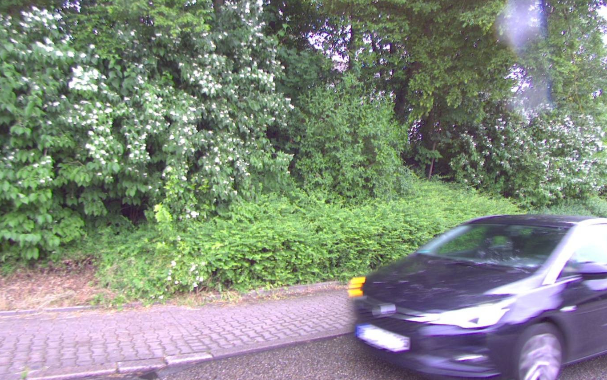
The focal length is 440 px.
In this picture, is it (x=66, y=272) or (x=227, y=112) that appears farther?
(x=227, y=112)

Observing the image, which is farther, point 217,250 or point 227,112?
point 227,112

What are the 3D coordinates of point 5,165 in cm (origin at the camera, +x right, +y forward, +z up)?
(-395, 548, 32)

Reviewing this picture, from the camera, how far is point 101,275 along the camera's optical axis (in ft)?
19.5

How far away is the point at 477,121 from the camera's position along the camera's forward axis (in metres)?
13.1

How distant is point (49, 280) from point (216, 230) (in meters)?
2.48

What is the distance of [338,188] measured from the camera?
8.91 metres

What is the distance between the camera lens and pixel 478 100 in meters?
11.9

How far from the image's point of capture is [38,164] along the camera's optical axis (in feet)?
17.6

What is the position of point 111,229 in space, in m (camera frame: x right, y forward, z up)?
(-3.12, 6.87, -0.60)

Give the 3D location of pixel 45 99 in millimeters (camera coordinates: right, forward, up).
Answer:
(-3554, 5779, 1205)

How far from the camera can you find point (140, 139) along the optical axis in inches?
236

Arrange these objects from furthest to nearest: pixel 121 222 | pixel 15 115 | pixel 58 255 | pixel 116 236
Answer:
1. pixel 121 222
2. pixel 116 236
3. pixel 58 255
4. pixel 15 115

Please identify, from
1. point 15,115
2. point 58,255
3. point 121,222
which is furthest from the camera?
point 121,222

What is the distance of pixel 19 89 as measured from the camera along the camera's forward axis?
6.05m

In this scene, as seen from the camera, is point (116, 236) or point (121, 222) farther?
point (121, 222)

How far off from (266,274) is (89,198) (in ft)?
9.64

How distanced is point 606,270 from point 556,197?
11.3m

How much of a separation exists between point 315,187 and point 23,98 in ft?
17.1

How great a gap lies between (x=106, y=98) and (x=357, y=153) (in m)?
4.75

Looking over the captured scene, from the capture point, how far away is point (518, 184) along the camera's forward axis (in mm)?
12928

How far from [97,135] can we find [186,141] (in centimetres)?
127

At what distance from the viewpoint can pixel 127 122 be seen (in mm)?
6149
